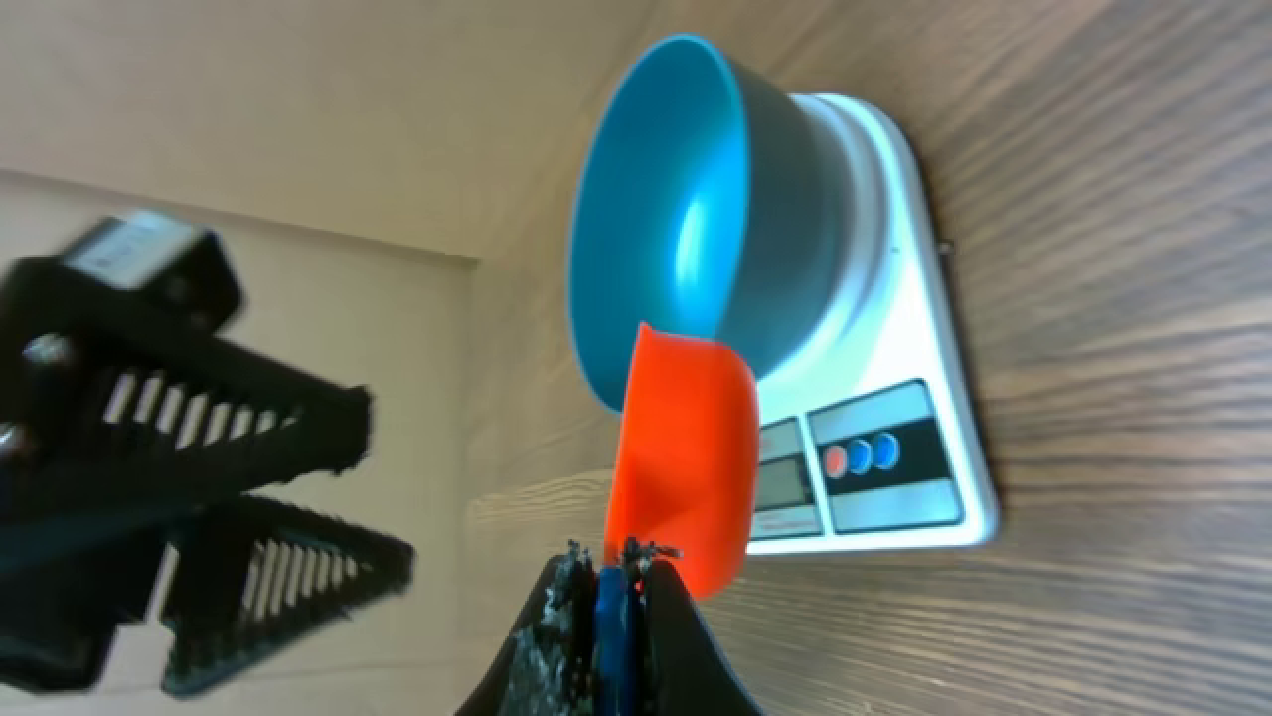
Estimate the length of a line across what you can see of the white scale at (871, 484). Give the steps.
Actual size: about 19.0 cm
Opposite edges: (872, 106), (872, 547)
Size in the image = 547 - 106 = 441 px
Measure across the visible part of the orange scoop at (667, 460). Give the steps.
Actual size: about 2.7 cm
Opposite edges: (618, 453), (754, 474)
Size in the image = sqrt((754 - 618)^2 + (474 - 453)^2) = 138 px
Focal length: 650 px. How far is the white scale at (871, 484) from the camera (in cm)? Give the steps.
Distance = focal length * actual size / size in the image = 650 * 19.0 / 441 = 28.0 cm
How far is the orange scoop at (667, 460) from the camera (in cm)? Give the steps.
Distance = focal length * actual size / size in the image = 650 * 2.7 / 138 = 12.7 cm
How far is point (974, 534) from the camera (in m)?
0.229
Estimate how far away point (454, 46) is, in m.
0.575
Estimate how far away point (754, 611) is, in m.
0.354
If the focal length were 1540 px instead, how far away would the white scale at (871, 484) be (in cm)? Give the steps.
Distance = focal length * actual size / size in the image = 1540 * 19.0 / 441 = 66.3 cm
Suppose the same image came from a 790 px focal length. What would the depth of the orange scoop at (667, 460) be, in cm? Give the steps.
Distance = focal length * actual size / size in the image = 790 * 2.7 / 138 = 15.5 cm
